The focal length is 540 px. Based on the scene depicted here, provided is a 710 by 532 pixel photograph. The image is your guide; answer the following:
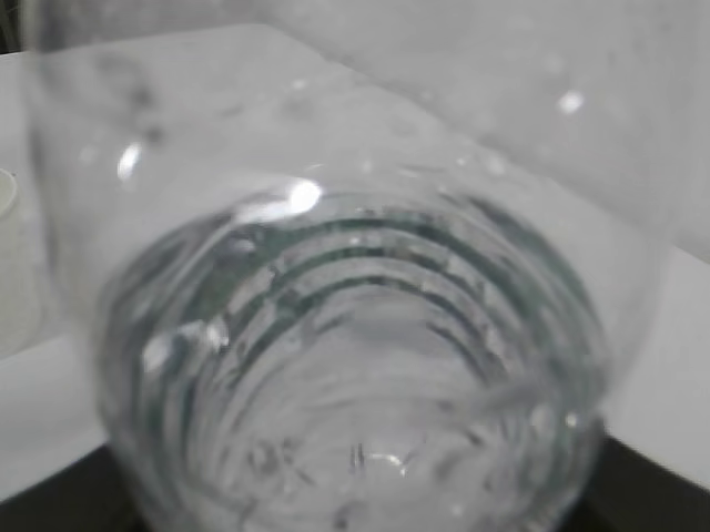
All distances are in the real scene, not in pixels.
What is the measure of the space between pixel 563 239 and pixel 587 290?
5.8 centimetres

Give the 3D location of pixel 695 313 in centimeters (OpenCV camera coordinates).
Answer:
(22.7, 4.5, 36.9)

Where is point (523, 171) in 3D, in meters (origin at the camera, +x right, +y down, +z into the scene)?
(0.155, -0.070, 0.510)

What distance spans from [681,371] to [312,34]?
56.1 centimetres

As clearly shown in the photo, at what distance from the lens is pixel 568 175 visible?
18.98 inches

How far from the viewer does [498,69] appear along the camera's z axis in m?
0.498

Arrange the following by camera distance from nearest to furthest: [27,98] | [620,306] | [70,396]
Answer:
[70,396]
[620,306]
[27,98]

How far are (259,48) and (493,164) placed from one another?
0.354 meters

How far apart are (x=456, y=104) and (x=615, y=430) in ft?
1.178

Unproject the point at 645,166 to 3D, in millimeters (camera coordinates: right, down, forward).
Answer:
(223, -61, 426)

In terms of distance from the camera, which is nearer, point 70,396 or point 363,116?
point 70,396

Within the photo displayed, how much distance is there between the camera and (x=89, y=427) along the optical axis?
272 millimetres

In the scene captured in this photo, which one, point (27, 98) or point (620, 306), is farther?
point (27, 98)

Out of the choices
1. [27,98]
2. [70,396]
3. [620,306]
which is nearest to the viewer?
[70,396]

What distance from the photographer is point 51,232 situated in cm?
37.8

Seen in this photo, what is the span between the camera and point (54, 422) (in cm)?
27.3

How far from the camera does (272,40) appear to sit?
0.716 metres

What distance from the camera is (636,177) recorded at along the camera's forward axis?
43.5 cm

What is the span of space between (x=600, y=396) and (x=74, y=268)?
0.325 metres

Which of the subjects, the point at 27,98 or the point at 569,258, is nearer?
the point at 569,258

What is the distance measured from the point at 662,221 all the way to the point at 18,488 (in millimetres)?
453

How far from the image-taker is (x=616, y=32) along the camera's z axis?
1.330 feet

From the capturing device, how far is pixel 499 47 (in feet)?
1.604
